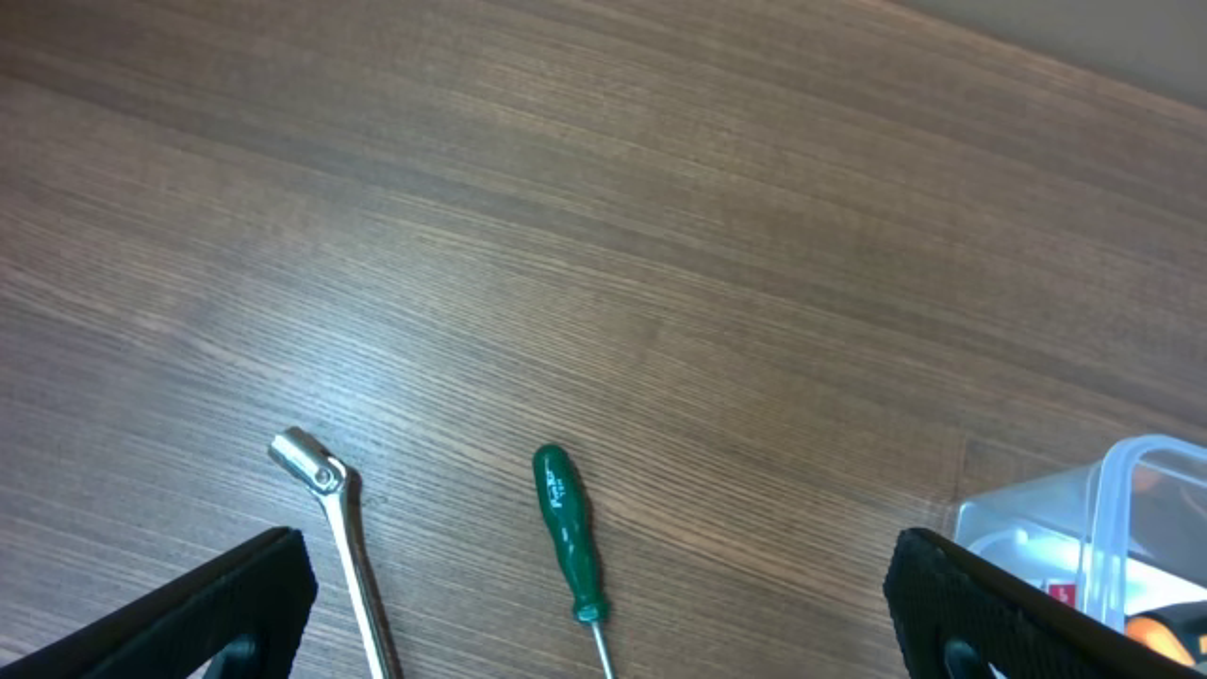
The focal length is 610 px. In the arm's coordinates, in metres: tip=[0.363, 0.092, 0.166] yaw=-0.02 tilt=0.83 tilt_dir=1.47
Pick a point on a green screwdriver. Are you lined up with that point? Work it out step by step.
Green screwdriver: pixel (559, 487)
Where the gripper would land if lowered vertically: (565, 571)
Offset right in the picture ≈ -0.004 m
Offset up in the picture ≈ 0.033 m
Picture right, in the arm's axes = (cos(yaw), sin(yaw)) = (cos(-0.02), sin(-0.02)) = (1.000, -0.020)
Picture up, in the arm's axes = (-sin(yaw), cos(yaw)) = (0.020, 1.000)
Move = offset right * picture right + offset up * picture up = -0.004 * (1.000, -0.020) + 0.033 * (0.020, 1.000) = (-0.003, 0.033) m
Goal = tip + move = (0.363, 0.092) + (-0.003, 0.033) = (0.360, 0.125) m
Distance to move = sqrt((-0.003)^2 + 0.033^2) = 0.033 m
Lined up (within 0.02 m)? 0.033 >= 0.02, so no
